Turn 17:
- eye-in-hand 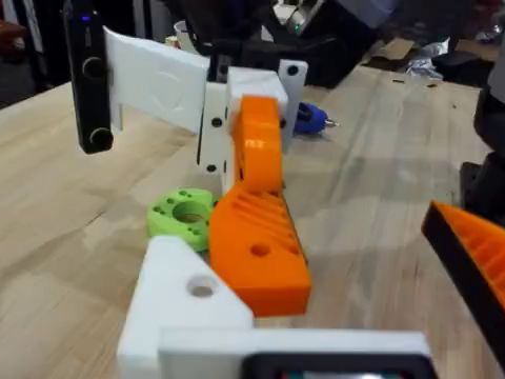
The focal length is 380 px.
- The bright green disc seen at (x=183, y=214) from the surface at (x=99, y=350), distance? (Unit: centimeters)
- ~16.9 cm.
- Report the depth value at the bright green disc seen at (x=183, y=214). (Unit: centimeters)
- ~42.7 cm.
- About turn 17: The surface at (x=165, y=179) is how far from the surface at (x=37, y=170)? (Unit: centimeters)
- ~16.4 cm.
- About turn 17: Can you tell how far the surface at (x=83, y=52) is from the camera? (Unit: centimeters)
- ~28.7 cm.
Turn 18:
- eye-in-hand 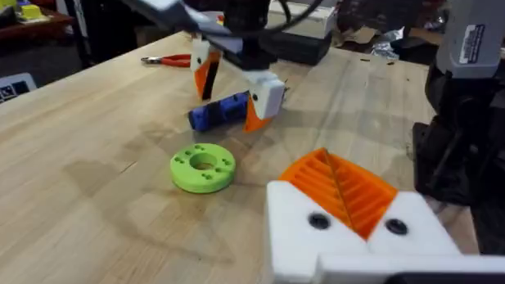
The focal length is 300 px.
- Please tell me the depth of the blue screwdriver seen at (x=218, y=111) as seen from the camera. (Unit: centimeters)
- ~50.2 cm.
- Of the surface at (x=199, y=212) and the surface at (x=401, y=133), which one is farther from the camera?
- The surface at (x=401, y=133).
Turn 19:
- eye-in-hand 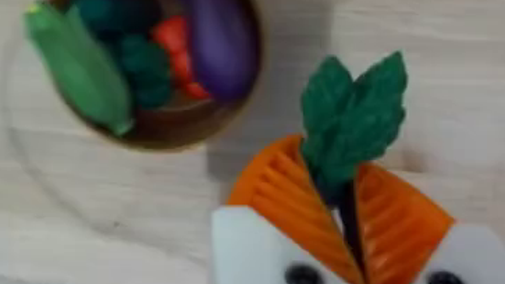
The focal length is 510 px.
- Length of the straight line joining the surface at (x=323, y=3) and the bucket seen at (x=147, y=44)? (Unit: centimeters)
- ~15.4 cm.
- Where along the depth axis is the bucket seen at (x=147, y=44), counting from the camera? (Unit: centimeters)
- ~35.7 cm.
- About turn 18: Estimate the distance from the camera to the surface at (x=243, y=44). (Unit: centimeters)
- ~40.9 cm.
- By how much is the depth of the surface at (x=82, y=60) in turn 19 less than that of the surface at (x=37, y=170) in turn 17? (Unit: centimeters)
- 18.2 cm.
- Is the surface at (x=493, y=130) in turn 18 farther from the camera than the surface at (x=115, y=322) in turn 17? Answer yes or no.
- Yes.
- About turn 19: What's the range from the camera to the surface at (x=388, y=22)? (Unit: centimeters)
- ~42.9 cm.
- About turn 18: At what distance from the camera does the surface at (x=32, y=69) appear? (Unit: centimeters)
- ~272.5 cm.
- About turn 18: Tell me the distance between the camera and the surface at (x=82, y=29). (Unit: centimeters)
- ~264.2 cm.
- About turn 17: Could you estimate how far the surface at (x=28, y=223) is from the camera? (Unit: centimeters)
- ~40.9 cm.
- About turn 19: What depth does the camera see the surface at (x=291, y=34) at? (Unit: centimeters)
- ~42.5 cm.
